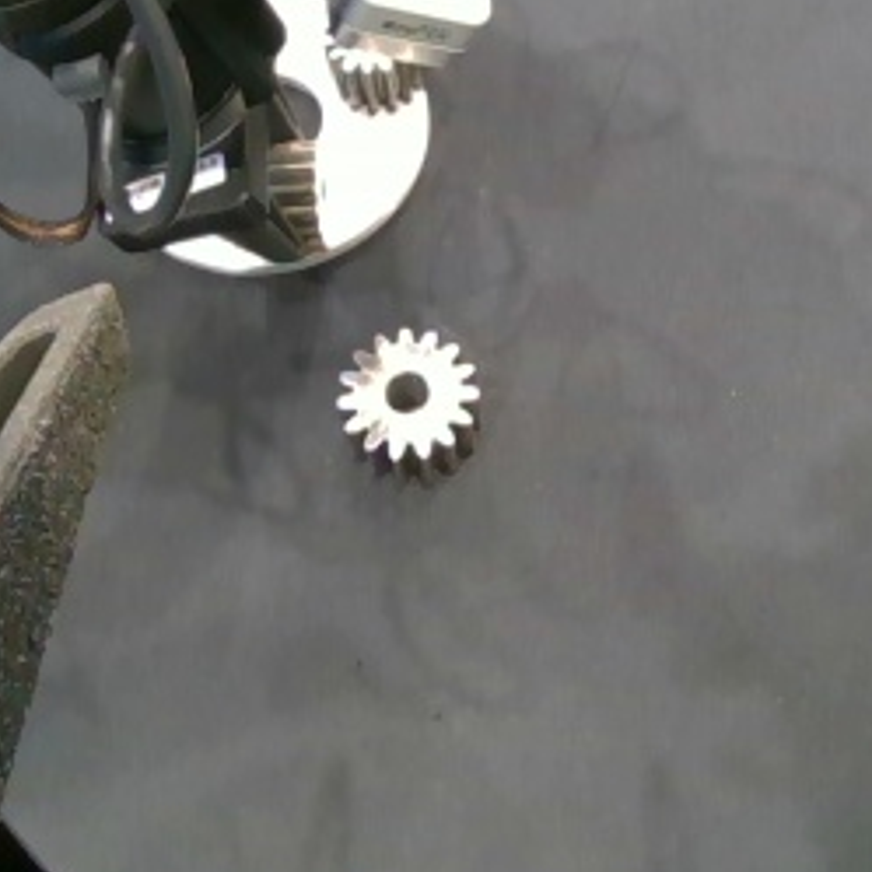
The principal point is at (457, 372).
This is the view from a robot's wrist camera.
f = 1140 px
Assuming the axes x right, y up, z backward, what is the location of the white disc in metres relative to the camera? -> (-0.037, 0.095, -0.469)
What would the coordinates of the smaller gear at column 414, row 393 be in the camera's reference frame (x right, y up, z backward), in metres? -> (-0.016, -0.008, -0.428)
